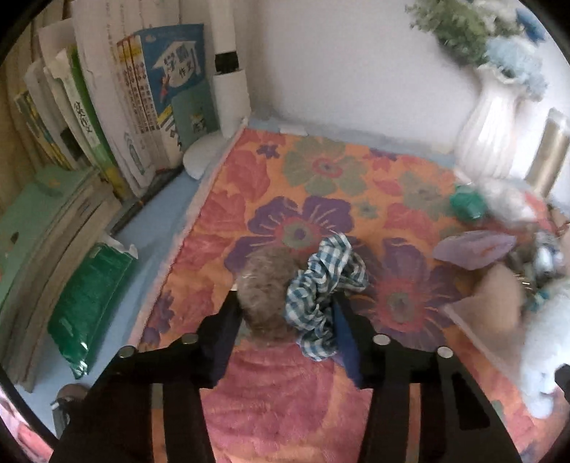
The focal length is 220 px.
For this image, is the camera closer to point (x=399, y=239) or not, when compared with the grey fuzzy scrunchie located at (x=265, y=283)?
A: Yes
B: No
B
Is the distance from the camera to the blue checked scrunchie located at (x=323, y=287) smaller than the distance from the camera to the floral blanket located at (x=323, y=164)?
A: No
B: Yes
B
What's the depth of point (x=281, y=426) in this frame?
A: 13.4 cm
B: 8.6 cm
B
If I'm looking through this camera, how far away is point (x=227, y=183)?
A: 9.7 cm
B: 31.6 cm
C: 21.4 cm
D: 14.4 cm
C
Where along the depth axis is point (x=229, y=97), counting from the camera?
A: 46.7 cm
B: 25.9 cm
B
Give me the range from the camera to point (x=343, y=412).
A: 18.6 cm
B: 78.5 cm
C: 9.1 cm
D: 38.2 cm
C
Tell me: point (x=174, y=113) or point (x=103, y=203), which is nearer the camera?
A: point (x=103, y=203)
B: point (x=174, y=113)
A
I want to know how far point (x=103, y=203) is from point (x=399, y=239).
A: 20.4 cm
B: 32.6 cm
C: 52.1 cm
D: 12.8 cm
B
